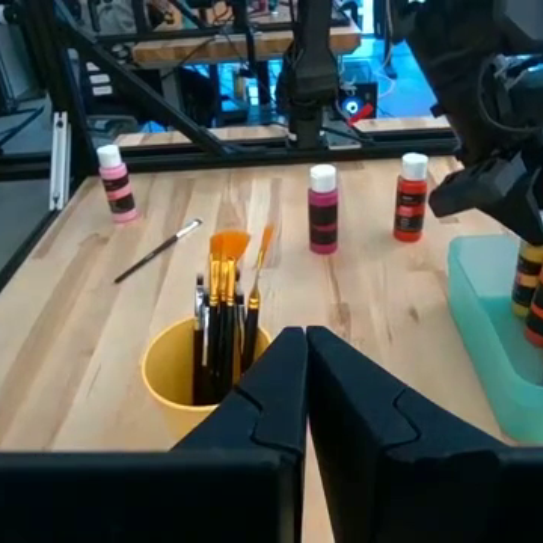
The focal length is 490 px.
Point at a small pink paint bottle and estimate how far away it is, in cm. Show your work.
Pixel: (113, 172)
Edges: (106, 147), (128, 220)
Apparent size = sqrt((128 - 106)^2 + (220 - 147)^2) = 76 px
Actual size ≈ 9.9 cm
Distance = focal length * actual size / apparent size = 490 * 9.9 / 76 = 63.8 cm
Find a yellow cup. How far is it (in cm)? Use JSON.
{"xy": [168, 359], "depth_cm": 32.2}
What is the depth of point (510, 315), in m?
0.456
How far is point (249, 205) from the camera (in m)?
0.674
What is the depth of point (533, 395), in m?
0.311
